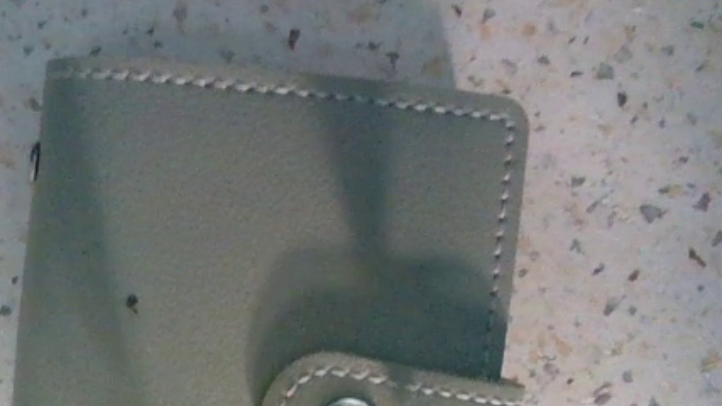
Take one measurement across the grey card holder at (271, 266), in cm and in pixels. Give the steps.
Actual span ≈ 7.9 cm
Edge pixels: (17, 354), (518, 390)
Span in pixels = √((518 − 17)² + (390 − 354)²) = 502 px
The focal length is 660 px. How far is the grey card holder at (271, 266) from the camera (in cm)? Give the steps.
Depth = focal length × actual span ÷ span in pixels = 660 × 7.9 ÷ 502 = 10.4 cm
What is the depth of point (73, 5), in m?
0.12
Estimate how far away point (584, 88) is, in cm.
11.8
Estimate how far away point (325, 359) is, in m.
0.10
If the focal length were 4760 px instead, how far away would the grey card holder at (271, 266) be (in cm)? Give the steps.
Depth = focal length × actual span ÷ span in pixels = 4760 × 7.9 ÷ 502 = 74.9 cm
